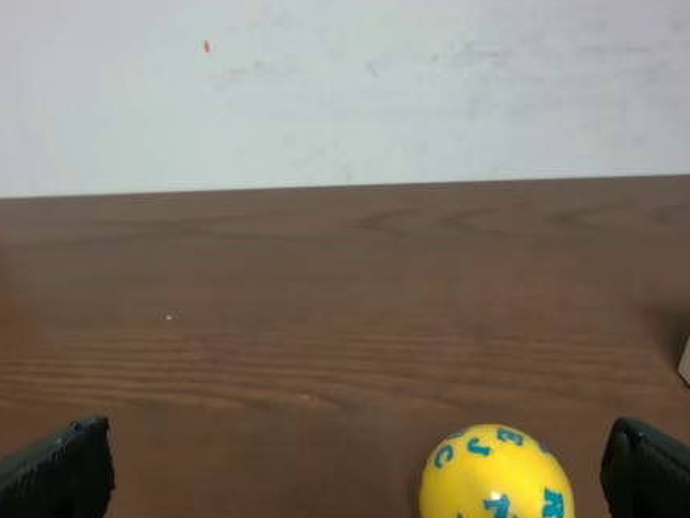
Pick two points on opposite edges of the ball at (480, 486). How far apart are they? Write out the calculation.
True span: about 6.0 cm
Opposite edges: (422, 486), (569, 486)
Span in the image = 569 - 422 = 147 px
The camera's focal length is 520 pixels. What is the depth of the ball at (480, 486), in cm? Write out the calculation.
Distance from the camera = focal length * true span / span in the image = 520 * 6.0 / 147 = 21.2 cm
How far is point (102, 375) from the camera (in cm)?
35.9
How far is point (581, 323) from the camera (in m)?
0.376
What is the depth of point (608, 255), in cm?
45.0
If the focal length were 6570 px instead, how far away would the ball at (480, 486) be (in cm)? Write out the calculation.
Distance from the camera = focal length * true span / span in the image = 6570 * 6.0 / 147 = 268.2 cm
